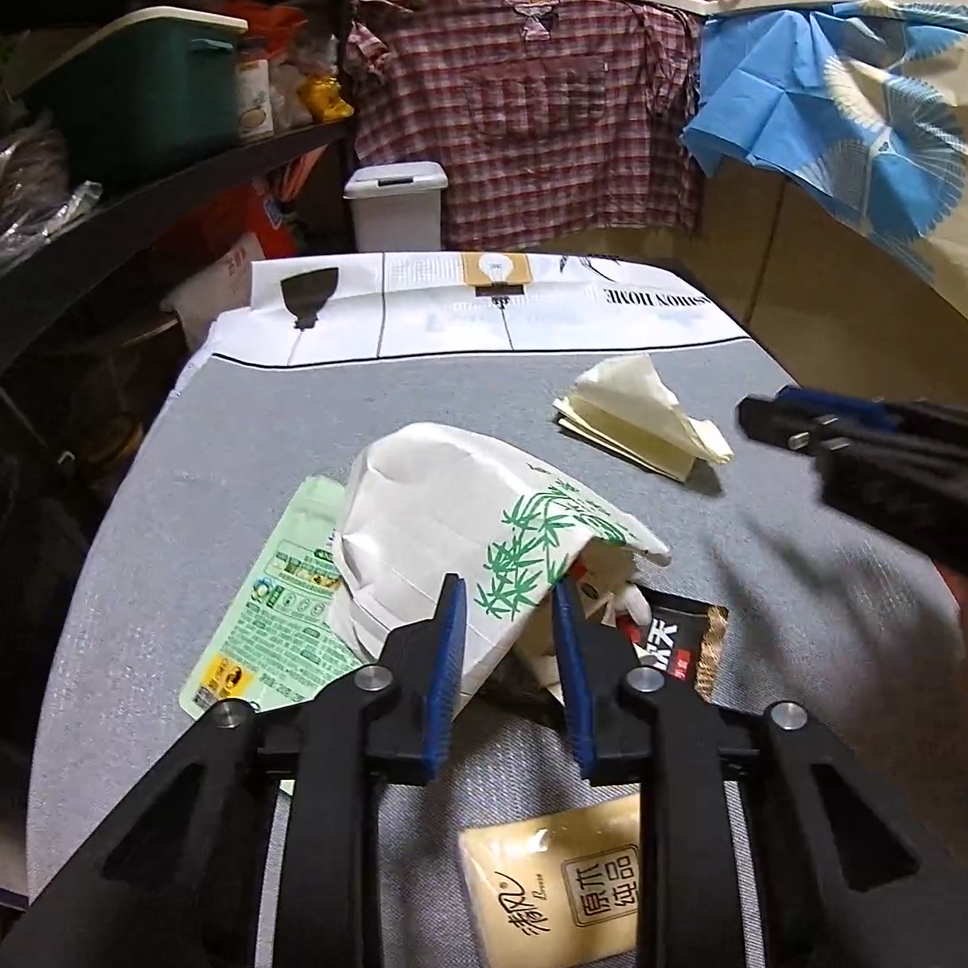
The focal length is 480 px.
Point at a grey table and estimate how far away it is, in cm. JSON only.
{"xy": [356, 398], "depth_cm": 28.7}
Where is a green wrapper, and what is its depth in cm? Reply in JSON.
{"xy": [270, 608], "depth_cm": 17.3}
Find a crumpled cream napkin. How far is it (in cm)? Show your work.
Pixel: (640, 417)
Endpoints: (586, 371), (689, 477)
Apparent size = sqrt((689 - 586)^2 + (477 - 371)^2) = 148 px
Real size: about 8.1 cm
Depth = focal length * real size / apparent size = 480 * 8.1 / 148 = 26.3 cm
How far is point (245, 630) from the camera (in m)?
0.17
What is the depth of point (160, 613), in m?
0.16
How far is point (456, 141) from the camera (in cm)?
86.6
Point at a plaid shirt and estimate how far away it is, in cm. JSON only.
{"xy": [535, 110], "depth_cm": 83.6}
